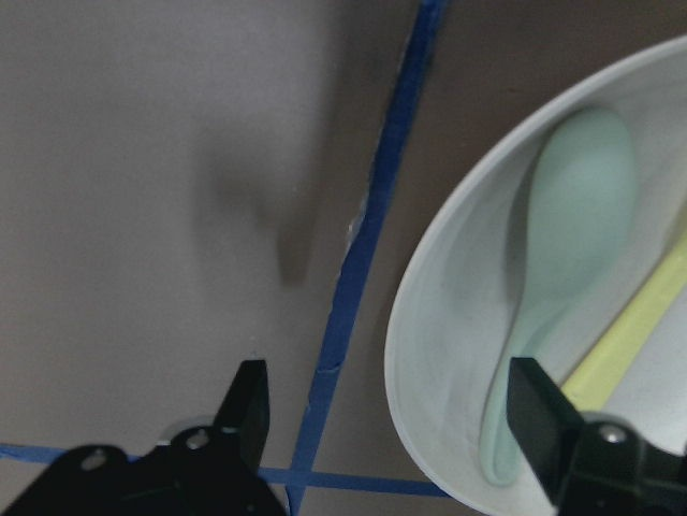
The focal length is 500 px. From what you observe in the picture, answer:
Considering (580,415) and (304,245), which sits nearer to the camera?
(580,415)

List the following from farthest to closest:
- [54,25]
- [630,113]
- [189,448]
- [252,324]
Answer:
[252,324] → [630,113] → [54,25] → [189,448]

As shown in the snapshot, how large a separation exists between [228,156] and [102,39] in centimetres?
4.5

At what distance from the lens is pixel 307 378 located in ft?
0.658

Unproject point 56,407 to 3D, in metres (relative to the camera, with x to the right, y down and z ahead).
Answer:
(-0.116, 0.060, 0.197)

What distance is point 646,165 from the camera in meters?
0.170

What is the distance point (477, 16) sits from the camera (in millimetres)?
143

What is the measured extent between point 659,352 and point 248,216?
0.582 ft

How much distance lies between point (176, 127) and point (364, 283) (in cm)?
8.1

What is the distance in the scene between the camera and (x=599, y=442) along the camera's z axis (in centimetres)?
10.2

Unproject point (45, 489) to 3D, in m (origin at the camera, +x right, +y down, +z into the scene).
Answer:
(-0.055, 0.042, 0.089)

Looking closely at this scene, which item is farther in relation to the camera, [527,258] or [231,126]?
[527,258]

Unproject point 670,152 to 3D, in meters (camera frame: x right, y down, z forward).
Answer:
(0.107, -0.035, 0.169)

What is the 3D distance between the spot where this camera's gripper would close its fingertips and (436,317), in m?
0.041

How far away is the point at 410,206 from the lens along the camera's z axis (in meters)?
0.168

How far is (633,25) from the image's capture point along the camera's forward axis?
0.148 m

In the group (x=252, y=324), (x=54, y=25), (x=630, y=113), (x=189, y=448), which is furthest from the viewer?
(x=252, y=324)

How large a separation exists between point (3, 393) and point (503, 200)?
20.0 centimetres

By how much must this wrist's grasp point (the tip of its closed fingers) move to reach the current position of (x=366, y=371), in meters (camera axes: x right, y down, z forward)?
(-0.006, 0.007, 0.042)

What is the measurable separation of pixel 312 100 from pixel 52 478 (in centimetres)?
11.4

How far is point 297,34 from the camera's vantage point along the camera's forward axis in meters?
0.142

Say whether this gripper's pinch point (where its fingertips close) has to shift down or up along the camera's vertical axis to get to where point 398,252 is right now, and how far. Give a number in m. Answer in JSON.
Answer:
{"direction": "up", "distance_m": 0.040}

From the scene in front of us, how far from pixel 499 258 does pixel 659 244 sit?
0.201ft

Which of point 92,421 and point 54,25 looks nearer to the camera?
point 54,25

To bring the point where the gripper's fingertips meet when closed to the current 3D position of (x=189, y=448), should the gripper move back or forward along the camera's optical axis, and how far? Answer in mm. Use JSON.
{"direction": "back", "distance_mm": 59}

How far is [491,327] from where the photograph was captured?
0.647 feet

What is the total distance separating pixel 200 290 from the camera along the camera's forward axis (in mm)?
178
